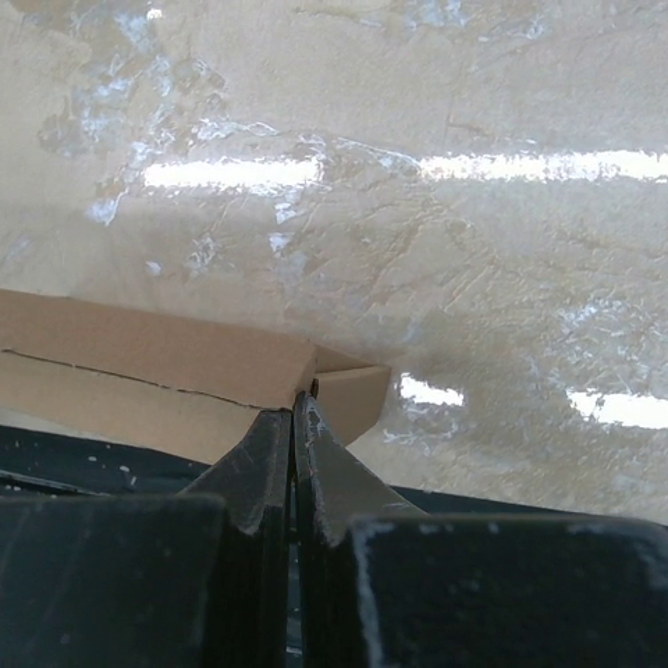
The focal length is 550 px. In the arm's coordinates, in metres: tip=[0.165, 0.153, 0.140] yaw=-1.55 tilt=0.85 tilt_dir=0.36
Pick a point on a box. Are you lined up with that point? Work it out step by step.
Box: at (170, 383)
Going straight down, the gripper lands at: (388, 355)
Gap right in the image: about -0.033 m
Gap up in the image: about 0.007 m, after correcting for the viewing angle (in raw pixels, the point is below the landing spot)
Image right, in the arm's axes = (cos(yaw), sin(yaw)) = (cos(-1.55), sin(-1.55)) = (0.021, -1.000)
Image up, in the arm's axes = (-sin(yaw), cos(yaw)) = (1.000, 0.021)
Move = gap right * image right + gap up * image up = -0.033 * (0.021, -1.000) + 0.007 * (1.000, 0.021) = (0.006, 0.033) m
New position = tip + move = (0.165, 0.153) + (0.006, 0.033) = (0.171, 0.186) m
Distance to move = sqrt(0.006^2 + 0.033^2) = 0.034 m
Lined up (within 0.02 m)? 0.034 >= 0.02, so no
